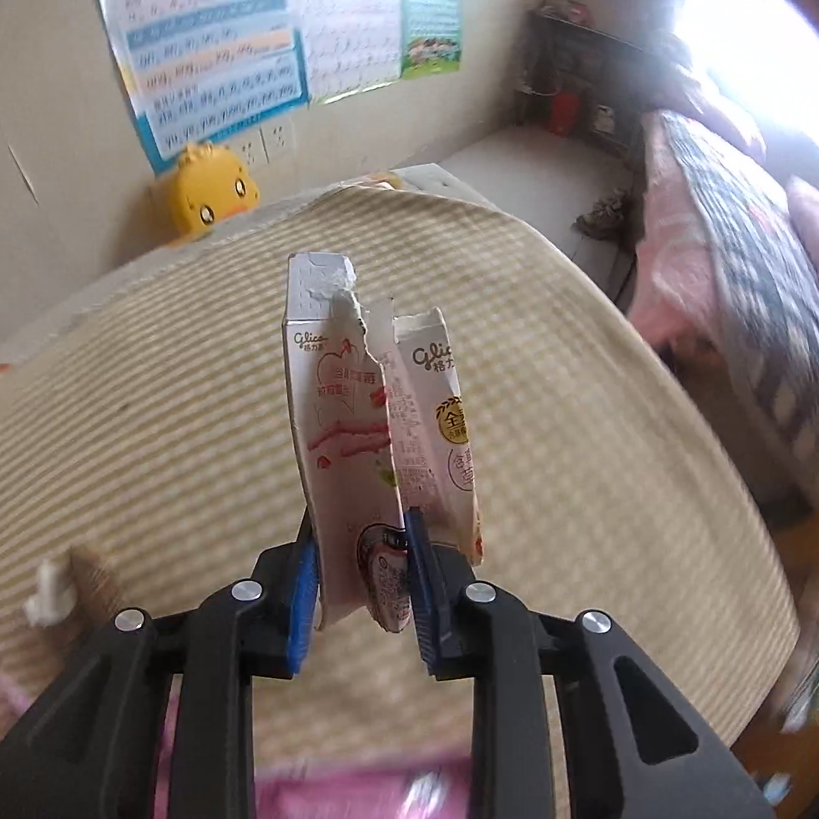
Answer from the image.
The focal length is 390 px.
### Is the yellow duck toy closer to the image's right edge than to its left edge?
No.

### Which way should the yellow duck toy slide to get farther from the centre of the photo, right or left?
Left.

